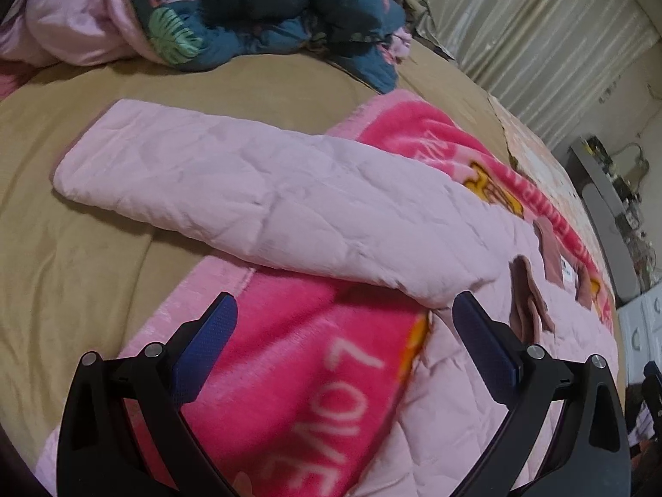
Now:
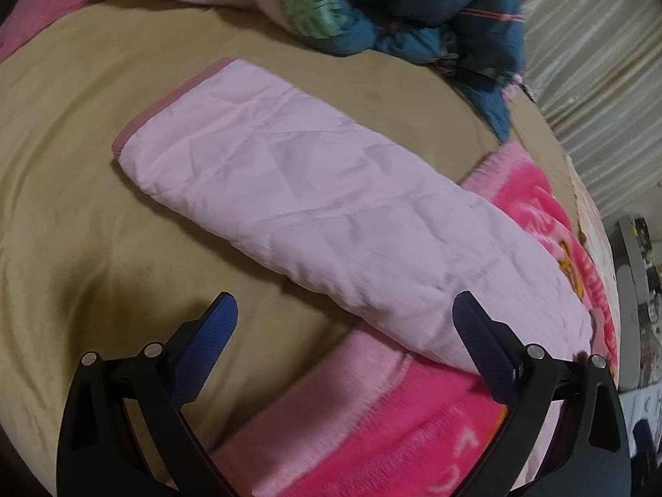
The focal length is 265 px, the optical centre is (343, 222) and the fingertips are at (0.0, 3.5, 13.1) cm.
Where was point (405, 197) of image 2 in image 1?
[236, 151]
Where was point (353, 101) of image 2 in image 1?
[214, 101]
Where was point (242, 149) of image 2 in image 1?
[120, 154]
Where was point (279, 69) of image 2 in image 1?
[154, 96]
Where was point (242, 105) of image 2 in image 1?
[123, 128]
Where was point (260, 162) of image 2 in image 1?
[128, 158]
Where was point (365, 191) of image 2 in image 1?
[197, 155]
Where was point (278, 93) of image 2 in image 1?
[148, 112]
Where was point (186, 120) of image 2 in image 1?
[88, 147]
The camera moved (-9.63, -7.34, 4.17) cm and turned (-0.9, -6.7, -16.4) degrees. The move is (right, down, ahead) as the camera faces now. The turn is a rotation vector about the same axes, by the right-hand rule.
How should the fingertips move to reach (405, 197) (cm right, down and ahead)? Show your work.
Same point in image 1: (236, 151)
Lens distortion: too large to triangulate
Estimated depth ≈ 18.8 cm
Right of the camera = (x - centre x) * depth / focal length = (405 - 343) * 18.8 / 265 = 4.4 cm
Down from the camera = (y - centre y) * depth / focal length = (197 - 222) * 18.8 / 265 = -1.8 cm
From the fingertips = (right, down, depth) - fingertips = (4.4, -1.8, 18.8) - (0.0, 3.5, 13.1) = (4.4, -5.3, 5.7) cm
If I closed now, would that point be between the fingertips? no
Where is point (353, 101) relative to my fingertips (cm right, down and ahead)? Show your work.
Same point in image 1: (214, 101)
Lens distortion: too large to triangulate
Estimated depth ≈ 27.8 cm
Right of the camera ≈ 1.1 cm
Down from the camera ≈ -13.7 cm
From the fingertips = (right, down, depth) - fingertips = (1.1, -13.7, 27.8) - (0.0, 3.5, 13.1) = (1.1, -17.2, 14.7) cm
If I closed now, would that point be between the fingertips? no
